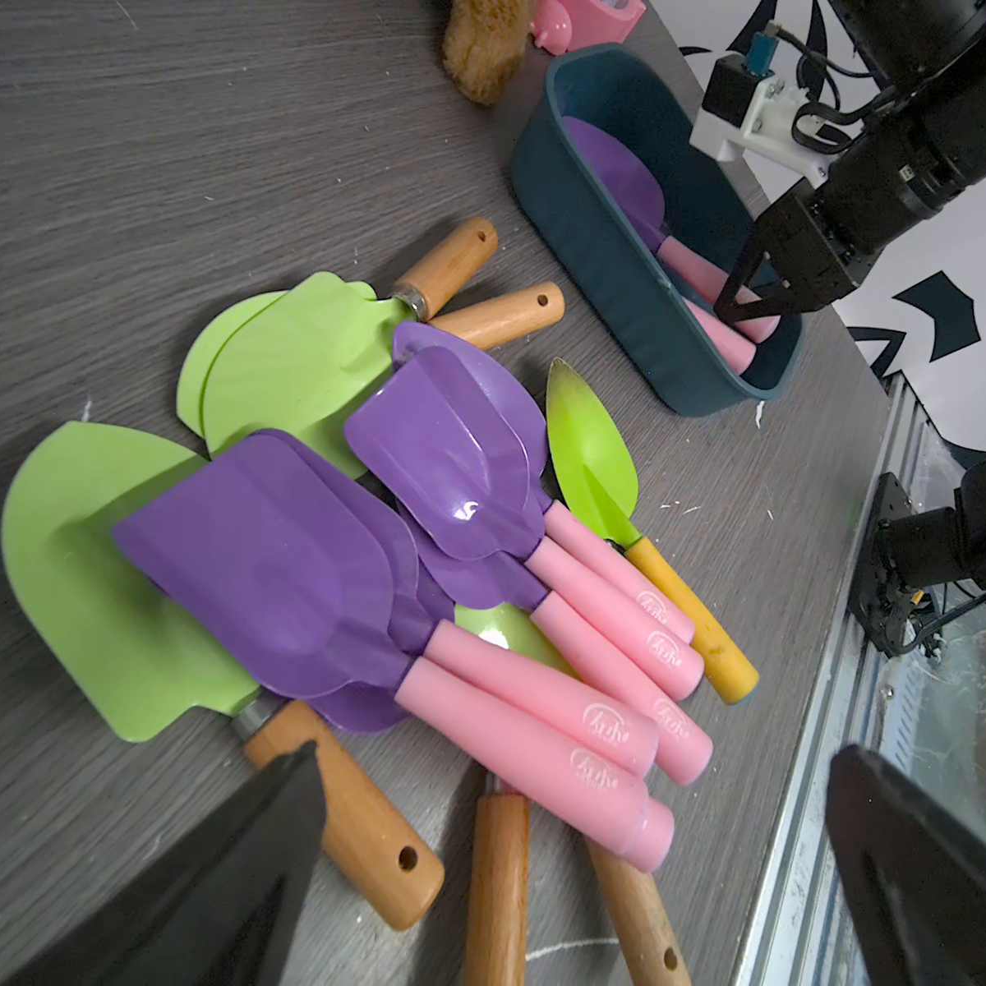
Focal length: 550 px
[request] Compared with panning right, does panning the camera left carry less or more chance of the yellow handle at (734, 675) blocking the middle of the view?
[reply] less
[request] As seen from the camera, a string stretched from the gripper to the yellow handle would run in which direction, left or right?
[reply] right
